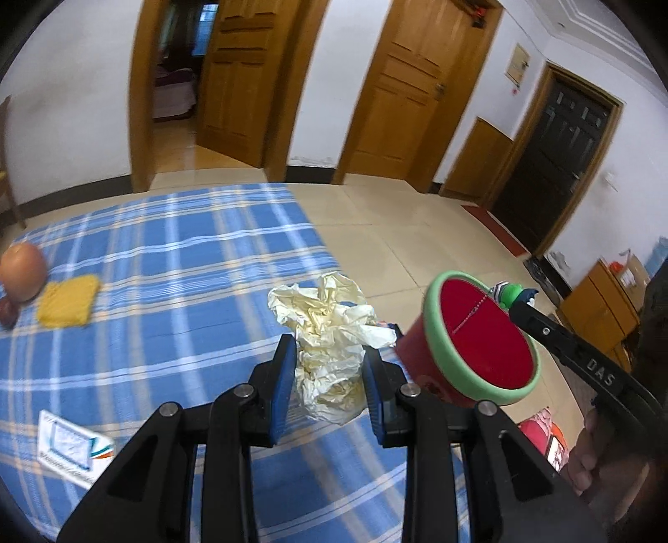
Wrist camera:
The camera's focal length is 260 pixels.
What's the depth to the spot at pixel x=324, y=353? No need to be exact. 0.11 m
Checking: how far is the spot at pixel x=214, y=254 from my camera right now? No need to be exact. 0.27 m
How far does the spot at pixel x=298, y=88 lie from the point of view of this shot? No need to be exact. 1.13 m
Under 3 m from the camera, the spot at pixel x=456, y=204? yes
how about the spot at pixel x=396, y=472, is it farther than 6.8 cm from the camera yes
